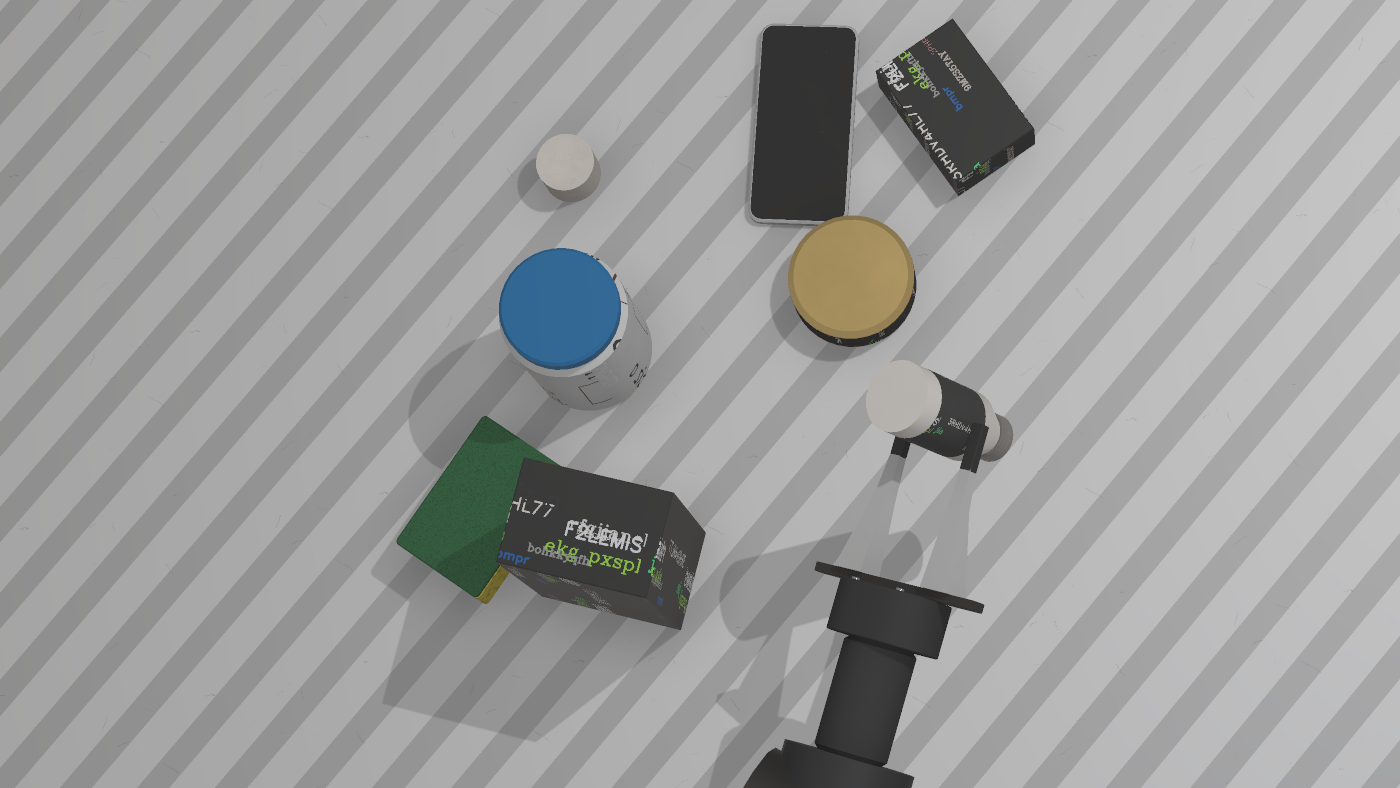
1. Quick one: depth of the spot at pixel column 521, row 333?
1.87 m.
2. Depth to the can at column 852, row 281, please.
1.95 m.
3. Camera-to-spot at pixel column 438, row 726 range?
1.97 m.
4. distance from camera to the box at column 955, row 107?
1.97 m.
